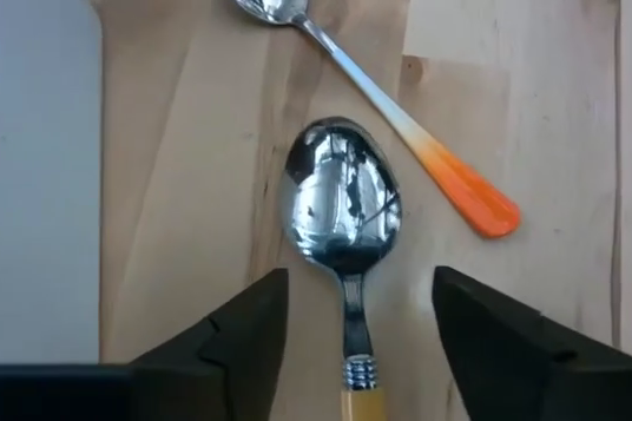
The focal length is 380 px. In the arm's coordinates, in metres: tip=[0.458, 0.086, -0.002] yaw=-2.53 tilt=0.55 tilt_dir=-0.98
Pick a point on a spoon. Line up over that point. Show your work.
Spoon: pixel (341, 211)
Going straight down, the gripper lands at: (362, 282)
Error right in the image ≈ -0.006 m
Error up in the image ≈ 0.019 m
Image right, in the arm's axes = (cos(yaw), sin(yaw)) = (cos(-2.53), sin(-2.53)) = (-0.819, -0.574)
Image up, in the arm's axes = (-sin(yaw), cos(yaw)) = (0.574, -0.819)
Move = error right × image right + error up × image up = -0.006 × (-0.819, -0.574) + 0.019 × (0.574, -0.819) = (0.016, -0.012) m
Target = tip + move = (0.458, 0.086) + (0.016, -0.012) = (0.474, 0.074) m
Length of the move = √(0.016² + (-0.012)²) = 0.02000 m
Lined up before the move (within 0.02 m)? 0.02000 ≥ 0.02, so no
